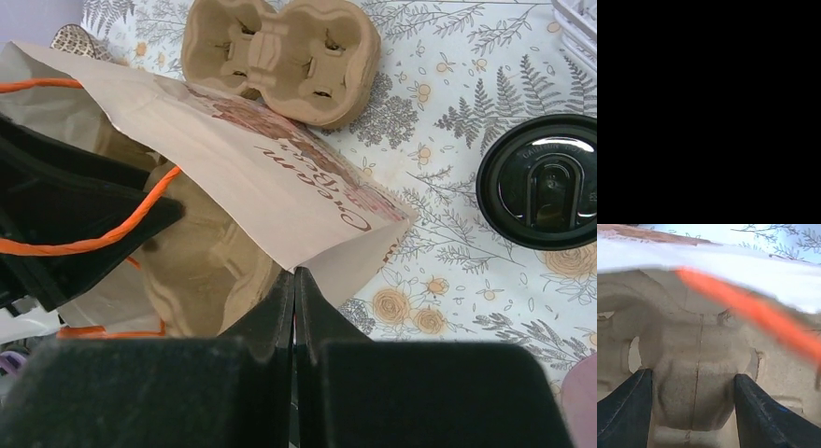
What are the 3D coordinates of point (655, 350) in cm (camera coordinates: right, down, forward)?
(-2.3, 0.6, 14.3)

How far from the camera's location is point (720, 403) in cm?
14.2

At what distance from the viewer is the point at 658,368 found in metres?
0.139

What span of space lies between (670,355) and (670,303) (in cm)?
2.0

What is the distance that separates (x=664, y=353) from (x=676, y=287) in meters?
0.027

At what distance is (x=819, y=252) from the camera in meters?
0.386

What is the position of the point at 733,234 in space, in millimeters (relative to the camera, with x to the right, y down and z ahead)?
(25, -104, 352)

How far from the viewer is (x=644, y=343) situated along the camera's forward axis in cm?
15.4

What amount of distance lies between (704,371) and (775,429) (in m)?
0.055

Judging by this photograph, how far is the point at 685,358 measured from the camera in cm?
13.5

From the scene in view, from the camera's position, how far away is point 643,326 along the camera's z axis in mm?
154

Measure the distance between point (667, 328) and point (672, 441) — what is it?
0.167ft

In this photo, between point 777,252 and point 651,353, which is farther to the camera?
point 777,252

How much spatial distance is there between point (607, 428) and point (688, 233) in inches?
11.19

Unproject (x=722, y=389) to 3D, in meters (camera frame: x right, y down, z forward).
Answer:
(0.006, 0.022, 0.140)

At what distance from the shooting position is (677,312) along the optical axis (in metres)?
0.137

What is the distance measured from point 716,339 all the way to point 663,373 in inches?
1.00

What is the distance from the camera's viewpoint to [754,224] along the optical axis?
13.96 inches

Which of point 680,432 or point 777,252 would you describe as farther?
point 777,252

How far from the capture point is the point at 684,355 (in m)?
0.136
